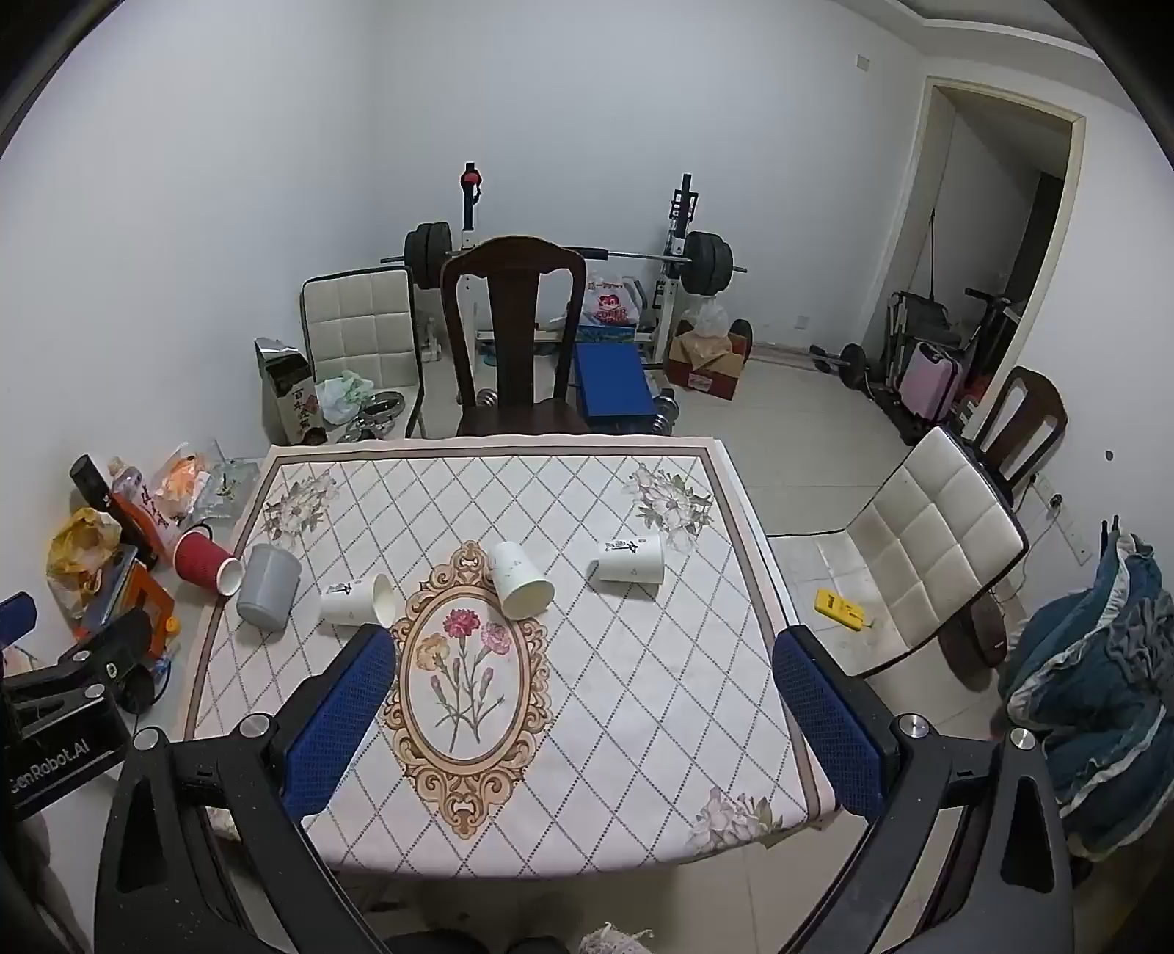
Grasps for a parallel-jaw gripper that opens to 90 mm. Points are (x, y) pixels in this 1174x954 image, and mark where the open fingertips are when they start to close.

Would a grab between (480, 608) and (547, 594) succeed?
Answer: No

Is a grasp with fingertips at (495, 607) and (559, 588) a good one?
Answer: Yes

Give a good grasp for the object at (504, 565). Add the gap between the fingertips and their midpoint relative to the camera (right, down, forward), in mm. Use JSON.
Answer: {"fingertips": [[484, 592], [546, 569]], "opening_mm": 89, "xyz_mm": [-88, 107, 579]}

